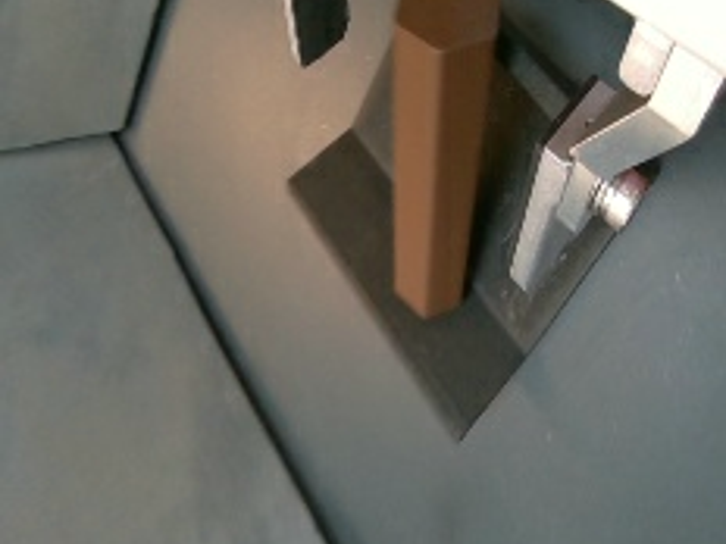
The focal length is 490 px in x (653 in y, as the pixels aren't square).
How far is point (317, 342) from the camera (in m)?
0.283
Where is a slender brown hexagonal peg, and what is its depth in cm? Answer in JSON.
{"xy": [445, 23], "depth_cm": 13.6}
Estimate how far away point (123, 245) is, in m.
0.344
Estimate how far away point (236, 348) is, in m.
0.323
